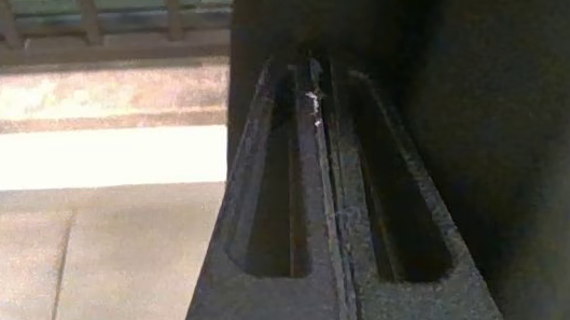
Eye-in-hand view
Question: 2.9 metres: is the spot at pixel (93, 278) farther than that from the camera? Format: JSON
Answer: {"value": false}

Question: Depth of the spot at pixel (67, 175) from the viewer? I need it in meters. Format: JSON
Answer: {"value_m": 1.190}

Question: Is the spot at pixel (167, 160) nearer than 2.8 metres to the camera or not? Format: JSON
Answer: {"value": true}

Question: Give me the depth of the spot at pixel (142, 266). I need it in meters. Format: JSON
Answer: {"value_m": 1.189}

